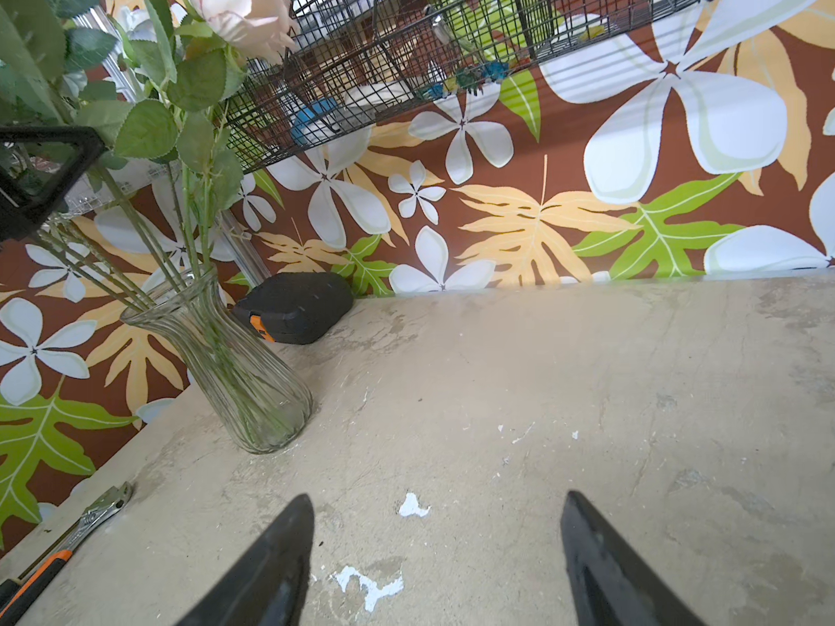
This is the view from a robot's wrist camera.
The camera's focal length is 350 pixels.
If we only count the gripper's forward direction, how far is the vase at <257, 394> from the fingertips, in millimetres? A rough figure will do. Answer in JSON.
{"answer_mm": 261}

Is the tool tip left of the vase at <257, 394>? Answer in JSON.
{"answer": false}

